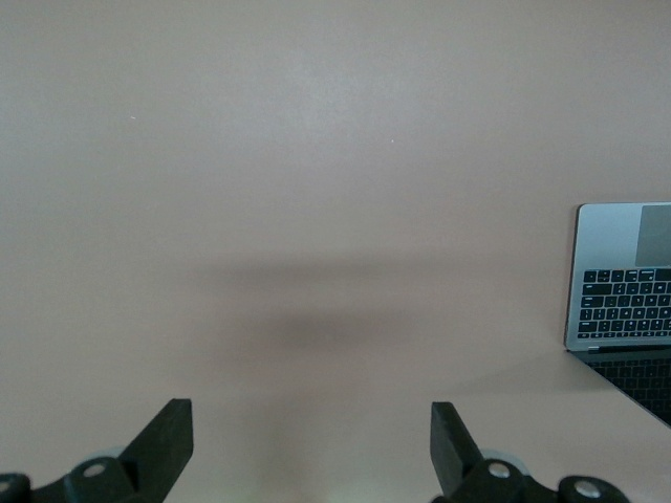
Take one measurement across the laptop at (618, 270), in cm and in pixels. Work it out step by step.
Physical size ≈ 23.7 cm
Edge pixels: (618, 203), (618, 387)
Size in the image = 387 - 203 = 184 px
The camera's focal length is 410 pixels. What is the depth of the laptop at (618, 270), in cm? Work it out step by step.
Depth = focal length × physical size / size in the image = 410 × 23.7 / 184 = 52.8 cm
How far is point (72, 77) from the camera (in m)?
0.493
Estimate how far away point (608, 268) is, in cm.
55.3
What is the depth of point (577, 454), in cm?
61.4
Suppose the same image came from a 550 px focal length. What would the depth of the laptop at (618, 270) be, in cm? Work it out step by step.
Depth = focal length × physical size / size in the image = 550 × 23.7 / 184 = 70.8 cm
